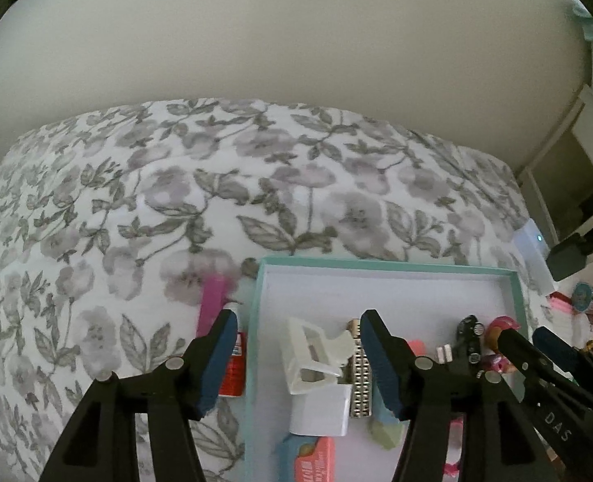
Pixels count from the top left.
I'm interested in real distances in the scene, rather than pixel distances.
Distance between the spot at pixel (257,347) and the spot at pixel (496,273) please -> The spot at pixel (257,347) and the spot at pixel (496,273) are 26.7 centimetres apart.
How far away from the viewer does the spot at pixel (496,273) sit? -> From the look of it, the spot at pixel (496,273) is 22.0 centimetres from the camera.
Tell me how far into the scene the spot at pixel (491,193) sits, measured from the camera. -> The range from the camera to the spot at pixel (491,193) is 31.1 centimetres.
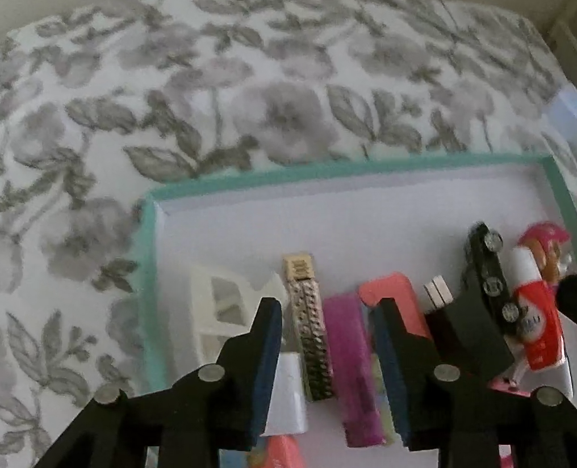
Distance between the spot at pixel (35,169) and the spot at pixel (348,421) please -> The spot at pixel (35,169) and the spot at pixel (348,421) are 28.5 centimetres apart.
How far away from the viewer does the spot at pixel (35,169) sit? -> From the look of it, the spot at pixel (35,169) is 22.6 centimetres from the camera.
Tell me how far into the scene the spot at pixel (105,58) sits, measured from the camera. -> The range from the camera to the spot at pixel (105,58) is 26.6 centimetres.
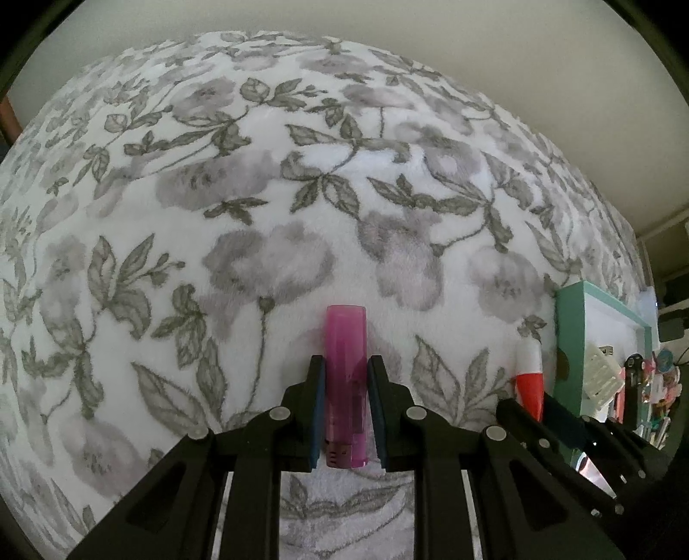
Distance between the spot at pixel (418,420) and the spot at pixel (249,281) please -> The spot at pixel (418,420) and the spot at pixel (249,281) are 10.2 centimetres apart.
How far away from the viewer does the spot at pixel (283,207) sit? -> From the look of it, the spot at pixel (283,207) is 14.3 centimetres from the camera.
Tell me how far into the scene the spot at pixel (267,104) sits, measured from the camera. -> The range from the camera to the spot at pixel (267,104) is 16.6 centimetres.
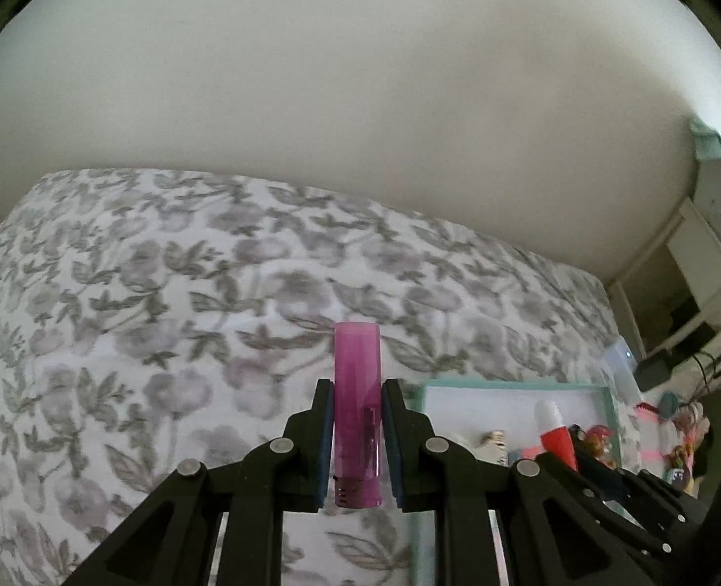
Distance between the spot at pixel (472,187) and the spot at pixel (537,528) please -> The spot at pixel (472,187) and the spot at pixel (537,528) are 47.7 centimetres apart.
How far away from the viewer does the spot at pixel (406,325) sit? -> From the look of it, the spot at pixel (406,325) is 32.0 centimetres from the camera.
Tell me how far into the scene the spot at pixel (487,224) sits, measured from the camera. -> The range from the camera to the spot at pixel (487,224) is 48.6 centimetres.
